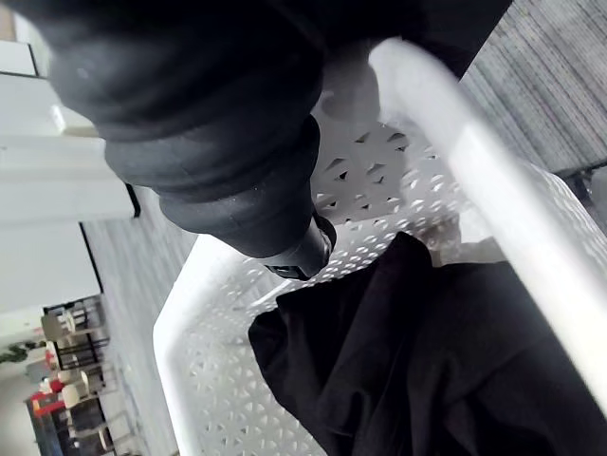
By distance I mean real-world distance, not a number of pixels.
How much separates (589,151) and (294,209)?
0.691 meters

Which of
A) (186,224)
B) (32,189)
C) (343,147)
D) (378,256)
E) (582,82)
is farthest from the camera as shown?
(32,189)

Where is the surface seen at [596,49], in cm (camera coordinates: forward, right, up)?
(47.0, 51.7, 32.5)

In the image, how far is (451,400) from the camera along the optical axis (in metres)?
0.127

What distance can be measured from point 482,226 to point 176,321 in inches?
8.33

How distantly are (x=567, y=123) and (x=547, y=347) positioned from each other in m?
0.623

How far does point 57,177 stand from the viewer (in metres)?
2.077

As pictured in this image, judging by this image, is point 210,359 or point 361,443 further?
point 210,359

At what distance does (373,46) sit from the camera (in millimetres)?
68

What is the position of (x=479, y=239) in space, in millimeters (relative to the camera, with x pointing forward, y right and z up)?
(194, 125, -1)

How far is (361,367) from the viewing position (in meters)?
0.152

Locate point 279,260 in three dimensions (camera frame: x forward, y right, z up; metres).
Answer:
(0.093, -0.005, -0.007)

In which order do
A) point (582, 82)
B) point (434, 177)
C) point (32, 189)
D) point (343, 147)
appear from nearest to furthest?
1. point (343, 147)
2. point (434, 177)
3. point (582, 82)
4. point (32, 189)

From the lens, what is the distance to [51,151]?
6.807 ft

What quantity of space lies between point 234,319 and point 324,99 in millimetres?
181

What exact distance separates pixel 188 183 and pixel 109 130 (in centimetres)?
1.6

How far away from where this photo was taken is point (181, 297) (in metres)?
0.179

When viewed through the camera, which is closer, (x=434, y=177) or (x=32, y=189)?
(x=434, y=177)

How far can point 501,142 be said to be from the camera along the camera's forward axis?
0.238 feet

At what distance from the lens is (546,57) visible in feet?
1.704

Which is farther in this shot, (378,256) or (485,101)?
(485,101)

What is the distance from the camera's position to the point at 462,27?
0.069 m

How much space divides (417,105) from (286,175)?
0.045 meters
